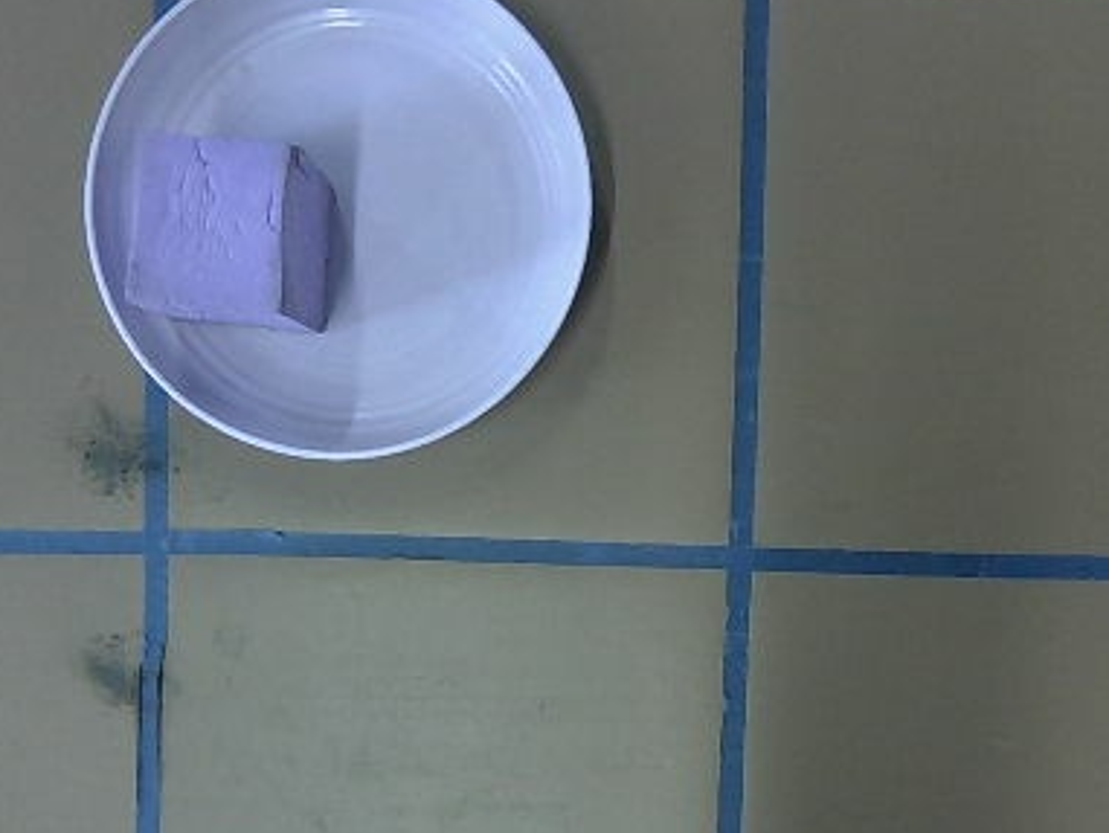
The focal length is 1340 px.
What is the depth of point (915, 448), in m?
0.55
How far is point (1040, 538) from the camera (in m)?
0.55
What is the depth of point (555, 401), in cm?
54.8
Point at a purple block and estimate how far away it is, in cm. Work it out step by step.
Pixel: (233, 216)
Endpoints: (135, 220), (328, 241)
Size in pixels = √((328 - 135)² + (241 - 220)²) = 194 px
True size ≈ 7.1 cm
Distance = focal length × true size / size in pixels = 1340 × 7.1 / 194 = 49.0 cm
